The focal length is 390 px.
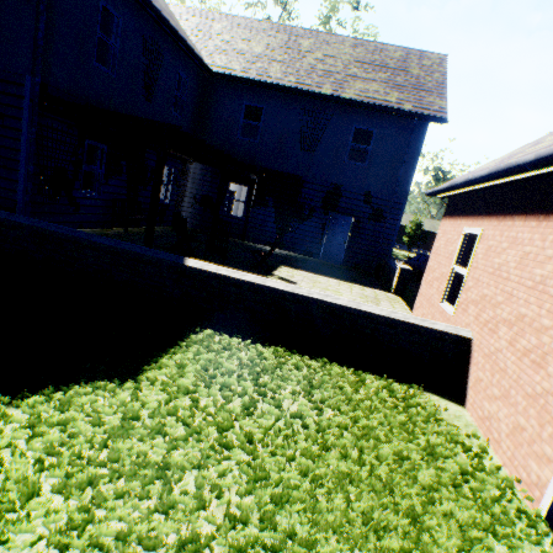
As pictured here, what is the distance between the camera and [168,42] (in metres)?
14.5

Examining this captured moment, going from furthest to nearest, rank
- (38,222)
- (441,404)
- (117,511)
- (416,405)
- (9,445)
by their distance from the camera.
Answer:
(38,222) → (441,404) → (416,405) → (9,445) → (117,511)

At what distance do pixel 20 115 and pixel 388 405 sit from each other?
394 inches

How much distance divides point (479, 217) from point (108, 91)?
10676 millimetres

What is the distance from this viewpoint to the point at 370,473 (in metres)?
3.35

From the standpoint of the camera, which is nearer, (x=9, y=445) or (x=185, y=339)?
(x=9, y=445)

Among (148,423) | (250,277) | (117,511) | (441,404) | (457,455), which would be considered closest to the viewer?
(117,511)

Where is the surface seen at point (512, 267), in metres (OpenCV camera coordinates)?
(3.14, -0.10, 5.20)

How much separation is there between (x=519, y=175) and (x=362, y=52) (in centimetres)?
1845

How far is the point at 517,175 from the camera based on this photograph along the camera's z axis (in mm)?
5209

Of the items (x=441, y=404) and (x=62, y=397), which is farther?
(x=441, y=404)

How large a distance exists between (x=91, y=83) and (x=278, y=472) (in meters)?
11.6

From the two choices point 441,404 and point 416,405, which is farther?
point 441,404

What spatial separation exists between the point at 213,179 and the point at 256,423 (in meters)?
16.6

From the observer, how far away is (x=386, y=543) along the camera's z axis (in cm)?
256

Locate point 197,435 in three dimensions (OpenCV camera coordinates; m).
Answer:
(-0.68, 1.37, 3.32)

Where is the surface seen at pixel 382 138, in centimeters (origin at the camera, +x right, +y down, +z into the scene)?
(461, -595, 1749)

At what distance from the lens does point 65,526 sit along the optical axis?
2259 millimetres

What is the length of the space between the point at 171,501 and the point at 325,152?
17173 mm

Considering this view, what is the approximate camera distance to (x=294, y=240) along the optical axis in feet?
61.4

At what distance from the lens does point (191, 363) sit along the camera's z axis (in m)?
4.61

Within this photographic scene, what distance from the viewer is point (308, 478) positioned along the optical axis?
121 inches

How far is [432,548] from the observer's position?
8.58 feet
